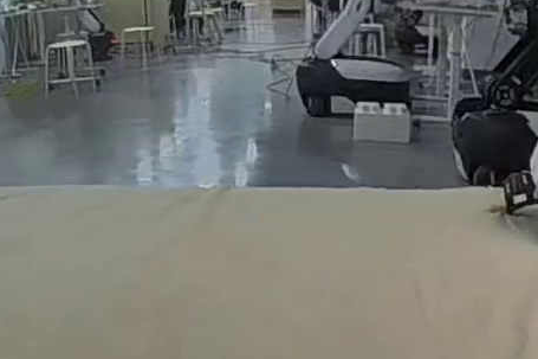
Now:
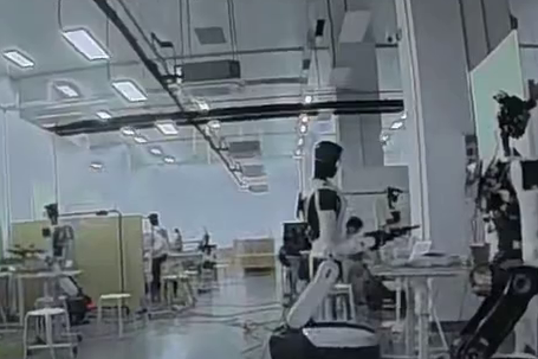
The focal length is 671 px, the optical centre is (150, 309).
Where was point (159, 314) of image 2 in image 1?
[183, 50]
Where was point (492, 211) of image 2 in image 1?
out of view
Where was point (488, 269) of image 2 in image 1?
[525, 9]
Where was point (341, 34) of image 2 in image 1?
out of view
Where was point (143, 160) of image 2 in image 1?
out of view
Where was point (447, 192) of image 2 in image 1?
out of view
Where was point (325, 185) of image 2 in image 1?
out of view
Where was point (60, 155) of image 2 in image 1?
out of view
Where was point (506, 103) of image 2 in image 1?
out of view
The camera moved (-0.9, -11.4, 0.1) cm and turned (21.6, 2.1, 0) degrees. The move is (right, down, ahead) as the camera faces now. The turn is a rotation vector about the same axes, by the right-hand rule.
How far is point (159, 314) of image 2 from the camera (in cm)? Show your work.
In image 1: (183, 50)
Lens distortion: too large to triangulate
Estimated depth ≈ 737.9 cm
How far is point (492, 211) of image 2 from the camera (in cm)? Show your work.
In image 1: out of view, so can't triangulate
Estimated depth ≈ 263.7 cm
